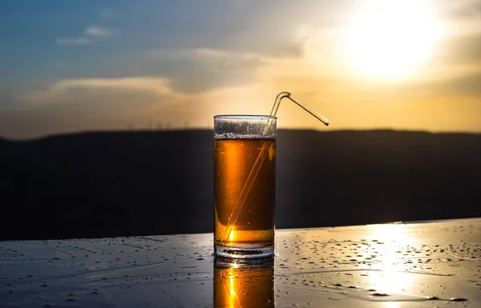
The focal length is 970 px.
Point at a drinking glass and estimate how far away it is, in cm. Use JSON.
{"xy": [244, 186], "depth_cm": 94.4}
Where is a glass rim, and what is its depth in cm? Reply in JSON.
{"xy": [244, 117], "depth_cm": 94.7}
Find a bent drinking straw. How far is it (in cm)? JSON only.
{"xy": [261, 161], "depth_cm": 95.2}
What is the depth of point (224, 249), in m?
0.940
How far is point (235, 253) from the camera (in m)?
0.932
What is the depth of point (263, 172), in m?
0.952
